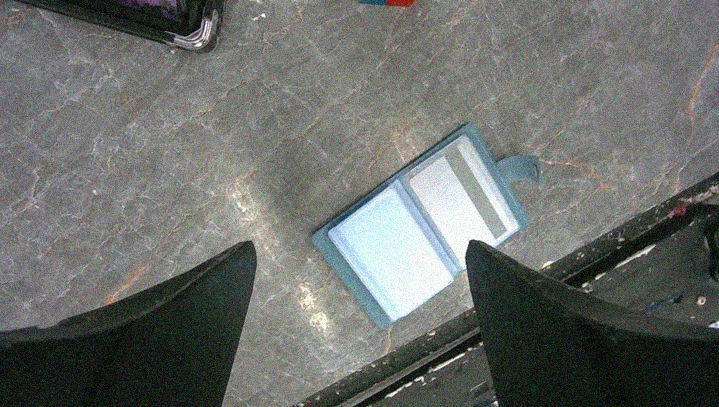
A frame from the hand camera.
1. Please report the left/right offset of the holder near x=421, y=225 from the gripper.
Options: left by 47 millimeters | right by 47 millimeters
right by 47 millimeters
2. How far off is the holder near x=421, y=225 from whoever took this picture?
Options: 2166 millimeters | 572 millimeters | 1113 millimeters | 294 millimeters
294 millimeters
